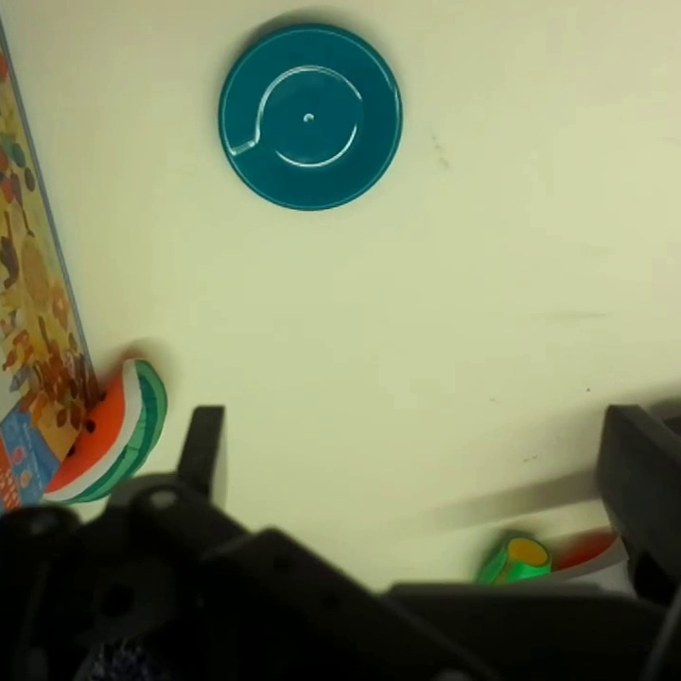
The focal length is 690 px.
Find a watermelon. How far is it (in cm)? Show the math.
Position in the image: (121, 441)
Endpoints: (86, 424), (145, 459)
Size in pixels = sqrt((145 - 86)**2 + (459 - 424)**2) = 69 px
Real size ~ 4.6 cm
Distance from the camera = focal length * real size / size in pixels = 690 * 4.6 / 69 = 46.0 cm
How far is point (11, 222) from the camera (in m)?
0.377
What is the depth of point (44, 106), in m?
0.400
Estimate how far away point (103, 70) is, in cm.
38.5
